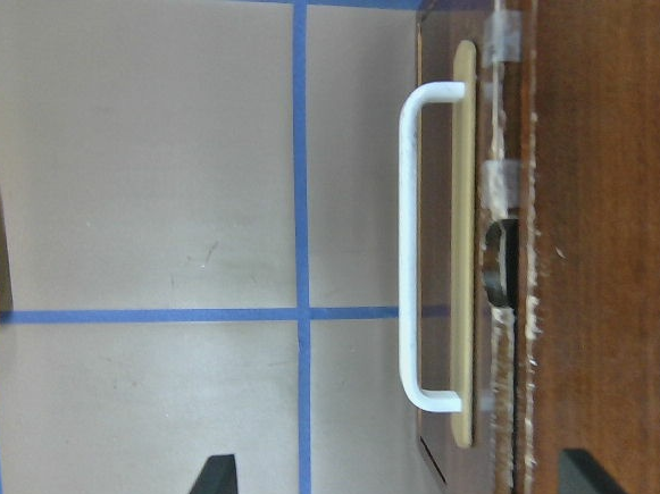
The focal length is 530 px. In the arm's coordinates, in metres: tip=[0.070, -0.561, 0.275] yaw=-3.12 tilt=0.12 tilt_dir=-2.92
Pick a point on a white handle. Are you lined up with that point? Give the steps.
White handle: pixel (439, 91)
Spot straight below the gripper: (331, 317)
Offset right in the image ≈ 0.045 m
Offset up in the image ≈ 0.137 m
Image right, in the arm's axes = (cos(yaw), sin(yaw)) = (cos(-3.12), sin(-3.12)) = (-1.000, -0.022)
Image up, in the arm's axes = (-sin(yaw), cos(yaw)) = (0.022, -1.000)
Move = offset right × image right + offset up × image up = 0.045 × (-1.000, -0.022) + 0.137 × (0.022, -1.000) = (-0.042, -0.138) m
Goal = tip + move = (0.070, -0.561) + (-0.042, -0.138) = (0.028, -0.699) m
Distance to move = √((-0.042)² + (-0.138)²) = 0.144 m
Lined up (within 0.02 m)? 0.144 ≥ 0.02, so no
